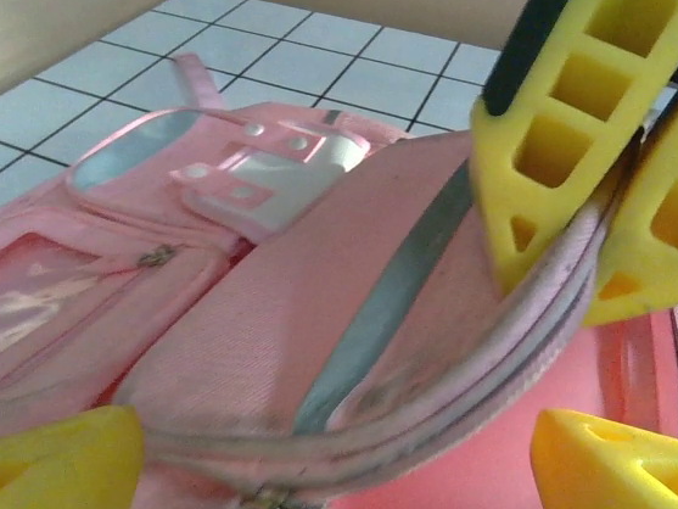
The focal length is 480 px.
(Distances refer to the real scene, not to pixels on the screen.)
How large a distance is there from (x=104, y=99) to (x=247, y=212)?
33.4 centimetres

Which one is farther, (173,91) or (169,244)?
(173,91)

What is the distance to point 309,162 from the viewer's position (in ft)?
0.94

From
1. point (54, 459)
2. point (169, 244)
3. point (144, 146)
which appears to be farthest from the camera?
point (144, 146)

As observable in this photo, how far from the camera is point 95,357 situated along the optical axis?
18.8 cm

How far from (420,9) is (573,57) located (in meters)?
0.63

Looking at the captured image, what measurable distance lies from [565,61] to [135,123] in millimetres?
296

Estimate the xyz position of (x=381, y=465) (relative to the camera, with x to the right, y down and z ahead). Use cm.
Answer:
(0.7, 3.5, 7.9)

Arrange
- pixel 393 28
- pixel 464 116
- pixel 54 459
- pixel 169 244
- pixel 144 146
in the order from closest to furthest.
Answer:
pixel 54 459 → pixel 169 244 → pixel 144 146 → pixel 464 116 → pixel 393 28

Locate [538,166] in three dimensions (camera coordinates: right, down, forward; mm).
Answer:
(39, -17, 94)

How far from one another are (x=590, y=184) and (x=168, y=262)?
19.3cm

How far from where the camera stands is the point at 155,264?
0.746 ft

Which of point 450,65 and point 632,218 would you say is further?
point 450,65

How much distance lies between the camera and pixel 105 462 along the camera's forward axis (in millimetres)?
79

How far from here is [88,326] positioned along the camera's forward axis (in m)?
0.20

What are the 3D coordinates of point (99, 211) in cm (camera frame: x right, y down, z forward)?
(-13.2, -2.4, 26.1)

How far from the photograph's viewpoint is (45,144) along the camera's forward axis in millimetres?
434

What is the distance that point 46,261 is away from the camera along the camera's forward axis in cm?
23.4

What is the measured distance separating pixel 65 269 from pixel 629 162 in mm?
234

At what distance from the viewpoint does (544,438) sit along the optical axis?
91 mm

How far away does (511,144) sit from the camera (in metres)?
0.09

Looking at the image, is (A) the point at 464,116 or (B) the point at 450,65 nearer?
(A) the point at 464,116

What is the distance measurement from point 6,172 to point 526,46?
0.45 metres
